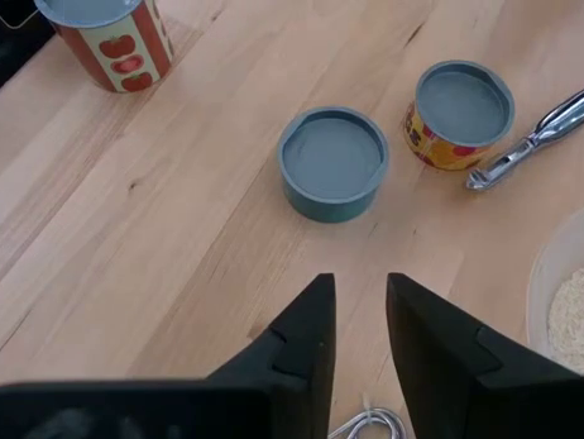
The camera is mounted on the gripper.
The side of the gripper that the can at (460, 113) is on is the right.
The gripper's remaining advance to be level with the can at (460, 113) is 0.171 m.
